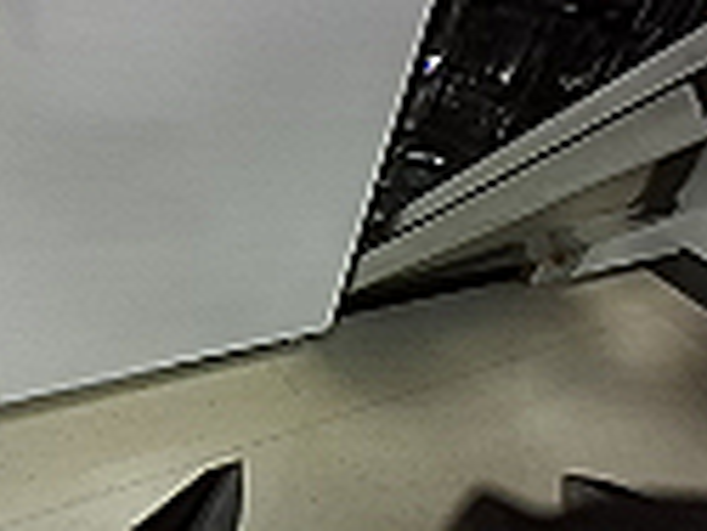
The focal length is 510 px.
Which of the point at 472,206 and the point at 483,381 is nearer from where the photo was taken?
the point at 472,206

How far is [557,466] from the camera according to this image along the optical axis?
872 mm

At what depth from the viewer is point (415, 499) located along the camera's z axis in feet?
2.44

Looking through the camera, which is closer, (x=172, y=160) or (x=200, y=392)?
(x=172, y=160)

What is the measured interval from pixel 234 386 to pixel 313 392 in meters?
0.13

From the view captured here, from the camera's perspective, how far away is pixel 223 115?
0.52 m

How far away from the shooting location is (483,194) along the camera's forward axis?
0.72 metres

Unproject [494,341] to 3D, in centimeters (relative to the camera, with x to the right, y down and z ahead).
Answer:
(29.2, 15.9, 109.4)

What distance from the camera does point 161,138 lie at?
50.1cm

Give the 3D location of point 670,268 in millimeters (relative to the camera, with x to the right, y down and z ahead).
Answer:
(885, 8, 1508)

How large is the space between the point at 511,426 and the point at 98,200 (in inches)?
29.60

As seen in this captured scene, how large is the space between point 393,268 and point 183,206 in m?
0.34

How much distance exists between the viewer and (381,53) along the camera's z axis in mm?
564

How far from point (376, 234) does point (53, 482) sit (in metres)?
0.54

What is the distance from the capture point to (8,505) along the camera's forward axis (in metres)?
0.59

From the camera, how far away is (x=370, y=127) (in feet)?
2.03

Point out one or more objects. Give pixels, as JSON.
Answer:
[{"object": "white cupboard door", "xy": [138, 183]}]

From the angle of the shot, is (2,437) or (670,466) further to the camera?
(670,466)
